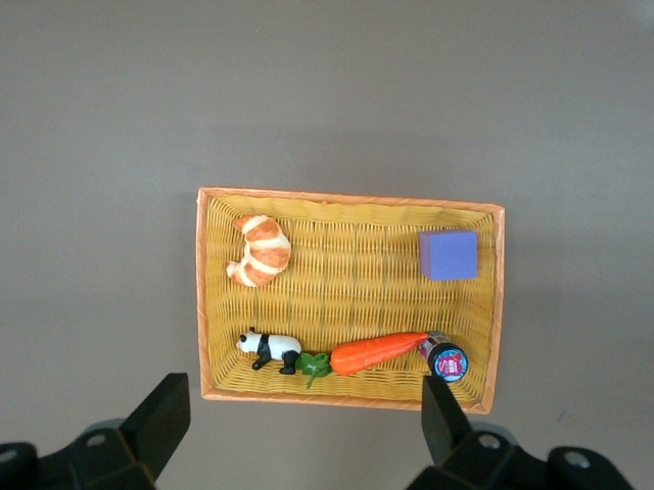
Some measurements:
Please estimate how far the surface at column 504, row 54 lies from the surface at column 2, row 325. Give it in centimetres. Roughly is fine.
Around 82 cm

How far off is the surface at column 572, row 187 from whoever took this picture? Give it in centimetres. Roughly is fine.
Around 57 cm

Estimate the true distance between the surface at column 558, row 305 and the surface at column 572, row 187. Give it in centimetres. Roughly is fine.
Around 17 cm

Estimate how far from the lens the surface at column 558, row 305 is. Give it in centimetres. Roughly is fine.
Around 58 cm

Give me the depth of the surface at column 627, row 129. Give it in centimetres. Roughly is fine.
Around 56 cm

